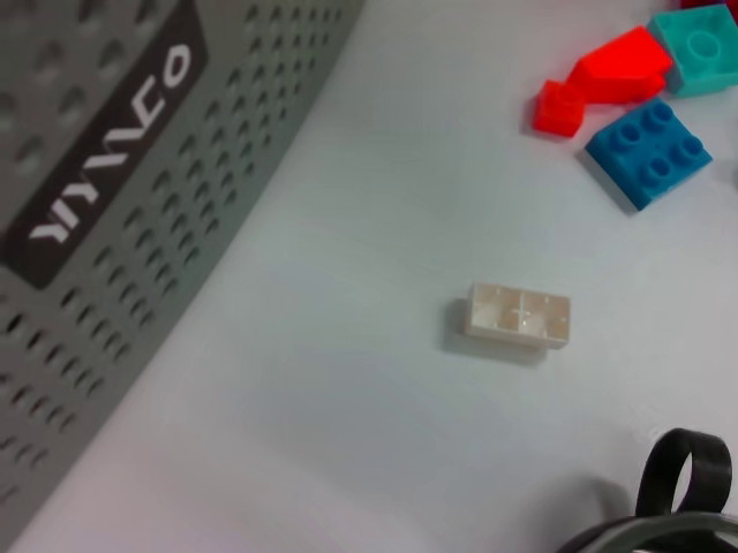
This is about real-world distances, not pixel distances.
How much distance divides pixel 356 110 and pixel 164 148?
125 mm

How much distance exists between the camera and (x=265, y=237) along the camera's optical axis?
9.26 inches

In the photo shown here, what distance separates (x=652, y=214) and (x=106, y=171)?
194 mm

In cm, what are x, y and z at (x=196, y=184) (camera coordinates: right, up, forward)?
(-4.0, 2.3, 16.9)

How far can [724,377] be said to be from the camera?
0.231 meters

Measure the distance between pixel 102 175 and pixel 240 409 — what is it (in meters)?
0.105

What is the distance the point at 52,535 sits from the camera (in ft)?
0.647

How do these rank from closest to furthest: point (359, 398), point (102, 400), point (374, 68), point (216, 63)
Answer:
1. point (216, 63)
2. point (102, 400)
3. point (359, 398)
4. point (374, 68)

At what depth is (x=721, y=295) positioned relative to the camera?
24.2 centimetres

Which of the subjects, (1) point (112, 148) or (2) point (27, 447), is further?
(2) point (27, 447)

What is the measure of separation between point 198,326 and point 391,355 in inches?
2.42

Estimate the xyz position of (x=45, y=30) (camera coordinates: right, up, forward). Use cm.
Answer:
(-4.3, 3.4, 9.6)

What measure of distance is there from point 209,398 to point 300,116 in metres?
0.095

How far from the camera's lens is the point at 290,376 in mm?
218

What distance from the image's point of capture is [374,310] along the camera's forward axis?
0.750 feet

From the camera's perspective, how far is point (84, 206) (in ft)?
0.416

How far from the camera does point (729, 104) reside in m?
0.273

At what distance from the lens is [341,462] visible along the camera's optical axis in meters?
0.211

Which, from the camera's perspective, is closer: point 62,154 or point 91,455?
point 62,154

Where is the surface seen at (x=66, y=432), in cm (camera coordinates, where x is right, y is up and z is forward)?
(-7.2, -3.7, 17.3)

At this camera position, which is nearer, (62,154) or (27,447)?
(62,154)

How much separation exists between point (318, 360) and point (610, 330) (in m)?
0.097

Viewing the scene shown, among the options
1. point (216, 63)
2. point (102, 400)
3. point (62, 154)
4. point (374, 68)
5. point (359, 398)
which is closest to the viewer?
point (62, 154)
